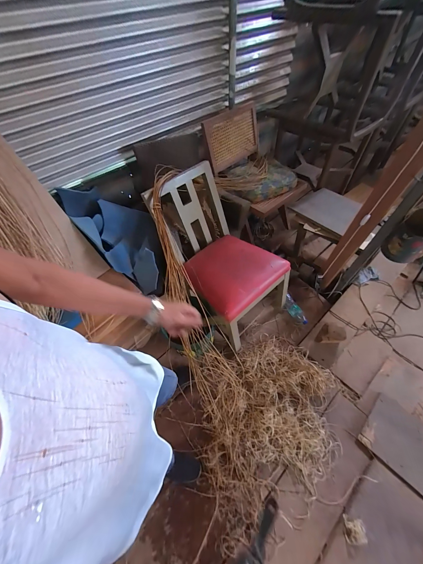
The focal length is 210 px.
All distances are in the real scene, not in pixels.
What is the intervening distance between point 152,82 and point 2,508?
5.291 ft

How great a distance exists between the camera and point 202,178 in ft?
3.905

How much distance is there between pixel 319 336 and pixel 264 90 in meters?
1.855

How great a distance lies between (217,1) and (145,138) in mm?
802

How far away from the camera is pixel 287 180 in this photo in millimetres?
1434

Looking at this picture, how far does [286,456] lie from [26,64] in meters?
2.063

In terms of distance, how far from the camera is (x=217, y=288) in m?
1.116

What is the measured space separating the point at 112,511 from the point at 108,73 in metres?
1.555

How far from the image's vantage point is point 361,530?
824 mm

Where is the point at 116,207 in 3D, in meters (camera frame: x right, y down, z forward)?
(-0.646, -0.507, 1.469)

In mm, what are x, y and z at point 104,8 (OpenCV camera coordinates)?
(-402, -1025, 826)

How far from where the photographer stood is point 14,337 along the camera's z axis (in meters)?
0.204

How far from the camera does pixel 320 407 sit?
110.0 centimetres

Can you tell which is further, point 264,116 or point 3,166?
point 264,116

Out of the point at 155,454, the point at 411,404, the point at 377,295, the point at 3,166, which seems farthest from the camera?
the point at 377,295

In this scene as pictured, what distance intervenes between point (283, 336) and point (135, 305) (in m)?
1.101

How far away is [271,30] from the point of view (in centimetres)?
140.7

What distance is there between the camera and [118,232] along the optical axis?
1.400m

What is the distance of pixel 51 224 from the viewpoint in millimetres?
1130

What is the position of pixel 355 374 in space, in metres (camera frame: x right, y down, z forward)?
(0.821, 0.530, 1.194)

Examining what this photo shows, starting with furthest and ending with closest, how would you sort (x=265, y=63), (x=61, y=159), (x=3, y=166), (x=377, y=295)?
(x=265, y=63), (x=377, y=295), (x=61, y=159), (x=3, y=166)

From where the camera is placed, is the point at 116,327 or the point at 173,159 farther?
the point at 173,159

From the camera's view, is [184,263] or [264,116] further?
[264,116]
